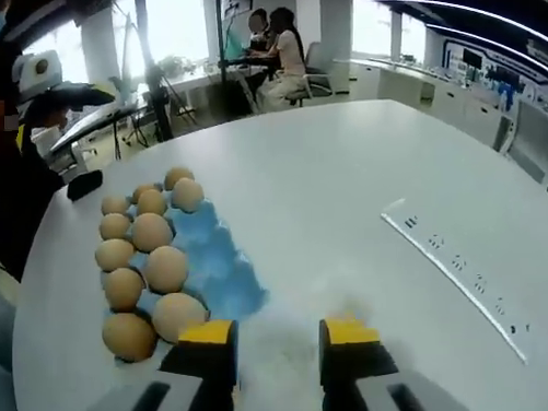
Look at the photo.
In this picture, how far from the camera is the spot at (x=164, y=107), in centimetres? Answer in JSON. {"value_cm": 62.6}
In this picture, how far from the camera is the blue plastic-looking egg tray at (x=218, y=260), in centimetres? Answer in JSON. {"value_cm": 20.2}
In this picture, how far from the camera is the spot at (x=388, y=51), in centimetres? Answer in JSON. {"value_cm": 421.7}
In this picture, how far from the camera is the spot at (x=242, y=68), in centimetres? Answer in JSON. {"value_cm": 169.3}
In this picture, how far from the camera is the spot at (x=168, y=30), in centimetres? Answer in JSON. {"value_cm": 269.6}
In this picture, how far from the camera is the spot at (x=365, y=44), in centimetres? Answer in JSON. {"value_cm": 390.3}
